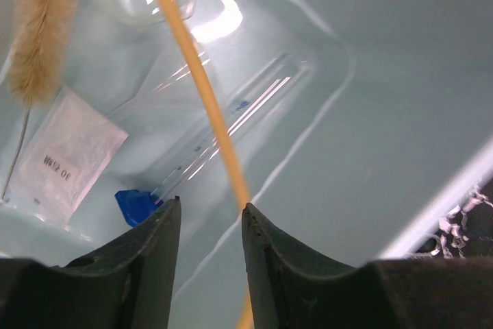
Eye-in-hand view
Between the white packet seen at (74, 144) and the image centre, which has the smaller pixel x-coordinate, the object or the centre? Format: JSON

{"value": "the object"}

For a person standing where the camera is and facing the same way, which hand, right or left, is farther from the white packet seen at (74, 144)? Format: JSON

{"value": "right"}

